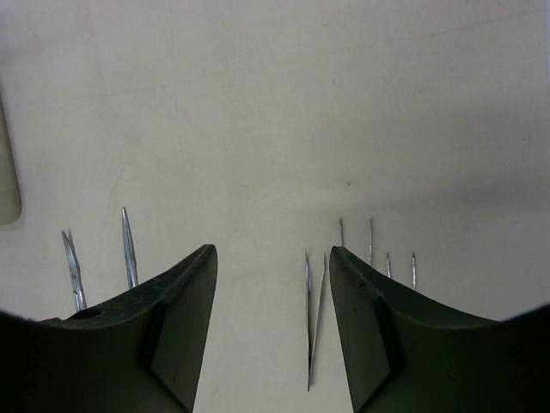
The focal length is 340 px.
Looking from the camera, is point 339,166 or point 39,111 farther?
point 39,111

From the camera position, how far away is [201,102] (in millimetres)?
256

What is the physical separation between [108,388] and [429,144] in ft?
0.678

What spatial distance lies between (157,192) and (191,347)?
0.649ft

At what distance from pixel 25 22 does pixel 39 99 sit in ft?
0.218

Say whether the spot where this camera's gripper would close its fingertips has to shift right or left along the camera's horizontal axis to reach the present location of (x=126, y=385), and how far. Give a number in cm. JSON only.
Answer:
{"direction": "left", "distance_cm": 2.5}

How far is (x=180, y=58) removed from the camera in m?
0.256

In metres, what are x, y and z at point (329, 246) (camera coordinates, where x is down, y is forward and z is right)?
(0.029, 0.241, 0.040)

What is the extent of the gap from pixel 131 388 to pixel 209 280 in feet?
0.243

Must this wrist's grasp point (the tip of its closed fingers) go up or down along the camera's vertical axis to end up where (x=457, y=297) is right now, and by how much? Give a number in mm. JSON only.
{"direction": "down", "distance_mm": 41}

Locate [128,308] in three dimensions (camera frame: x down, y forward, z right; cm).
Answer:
(2.4, 7.9, -3.4)

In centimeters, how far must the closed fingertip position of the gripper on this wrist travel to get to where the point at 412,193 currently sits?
11.7

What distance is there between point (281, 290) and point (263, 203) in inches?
2.69

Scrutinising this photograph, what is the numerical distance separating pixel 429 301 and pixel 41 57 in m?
0.367

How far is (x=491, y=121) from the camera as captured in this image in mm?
194

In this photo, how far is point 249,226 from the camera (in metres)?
0.260

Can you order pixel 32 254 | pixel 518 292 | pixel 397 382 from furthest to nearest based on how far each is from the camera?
pixel 32 254 > pixel 518 292 > pixel 397 382

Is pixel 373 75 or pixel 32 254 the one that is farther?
pixel 32 254

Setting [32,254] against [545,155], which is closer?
[545,155]

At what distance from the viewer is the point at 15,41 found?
31.0 cm

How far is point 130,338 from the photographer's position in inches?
2.52

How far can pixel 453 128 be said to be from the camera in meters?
0.202

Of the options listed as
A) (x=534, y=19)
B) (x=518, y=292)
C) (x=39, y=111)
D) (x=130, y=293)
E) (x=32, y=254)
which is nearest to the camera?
(x=130, y=293)

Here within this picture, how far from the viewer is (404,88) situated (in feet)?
0.680

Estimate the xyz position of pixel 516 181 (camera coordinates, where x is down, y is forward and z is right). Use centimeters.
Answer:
(-1.4, 19.6, 14.2)

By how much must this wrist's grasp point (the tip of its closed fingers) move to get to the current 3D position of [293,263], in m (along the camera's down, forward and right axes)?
(0.025, 0.103, 0.018)

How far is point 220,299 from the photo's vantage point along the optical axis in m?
0.280
